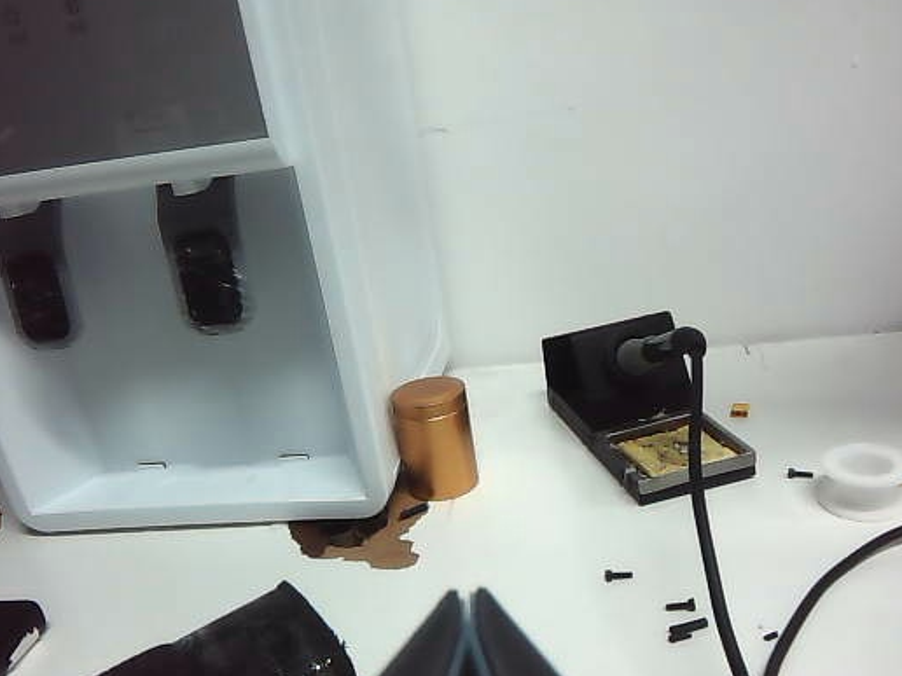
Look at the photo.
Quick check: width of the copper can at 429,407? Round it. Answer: 4 cm
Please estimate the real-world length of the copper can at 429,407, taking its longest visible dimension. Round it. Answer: 7 cm
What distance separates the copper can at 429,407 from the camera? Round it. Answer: 45 cm
